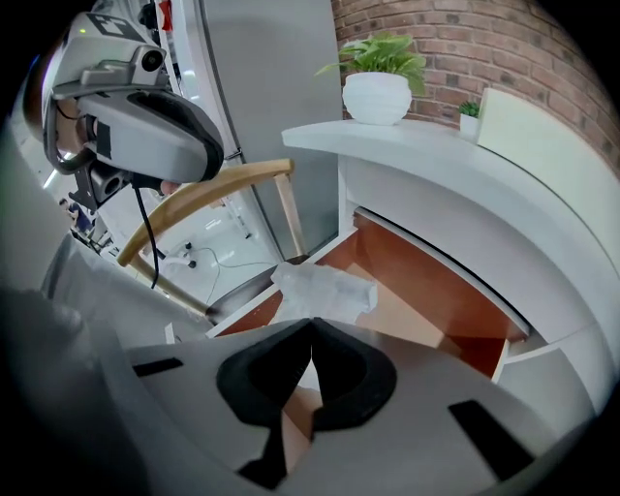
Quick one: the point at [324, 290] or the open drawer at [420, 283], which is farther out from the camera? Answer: open drawer
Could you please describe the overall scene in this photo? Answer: A gripper with dark fingertips is in the foreground, in front of an open drawer with a crumpled, whitish item at its edge. Potted plants sit on a curved white surface beside a brick wall. On the left are a wooden chair and another piece of robotic equipment.
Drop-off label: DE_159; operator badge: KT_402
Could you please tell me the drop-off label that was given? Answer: The drop-off label is DE_159.
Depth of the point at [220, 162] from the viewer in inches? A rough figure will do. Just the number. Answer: 3
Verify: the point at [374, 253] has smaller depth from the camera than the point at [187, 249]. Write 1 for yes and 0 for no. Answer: 1
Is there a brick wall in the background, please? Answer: Yes, there is a brick wall in the background.
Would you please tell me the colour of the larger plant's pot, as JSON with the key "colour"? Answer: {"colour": "white"}
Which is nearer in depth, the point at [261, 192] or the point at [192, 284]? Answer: point at [261, 192]
